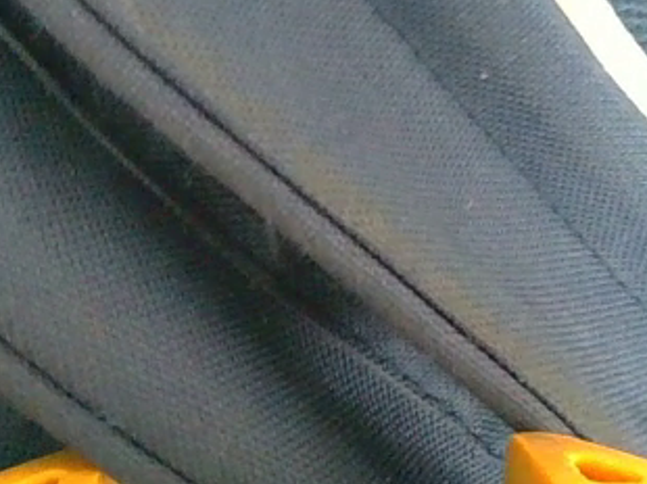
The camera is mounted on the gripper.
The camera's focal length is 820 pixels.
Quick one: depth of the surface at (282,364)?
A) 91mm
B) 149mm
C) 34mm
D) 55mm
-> A
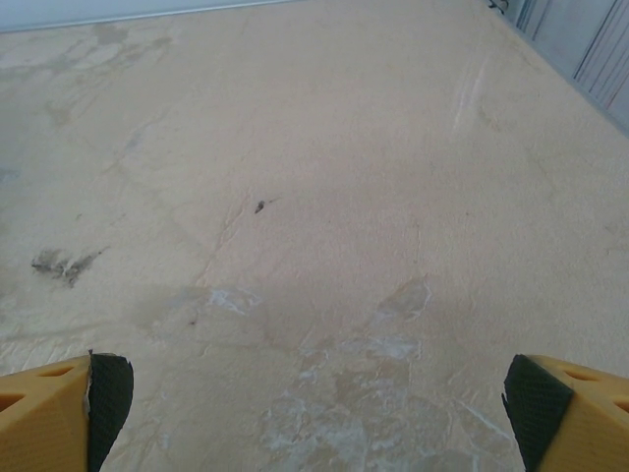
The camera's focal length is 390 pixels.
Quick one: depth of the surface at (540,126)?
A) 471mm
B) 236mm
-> B
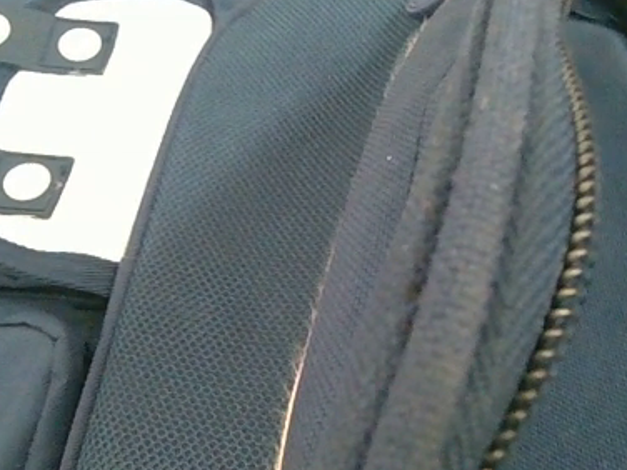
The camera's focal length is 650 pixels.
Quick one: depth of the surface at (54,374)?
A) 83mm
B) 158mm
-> B
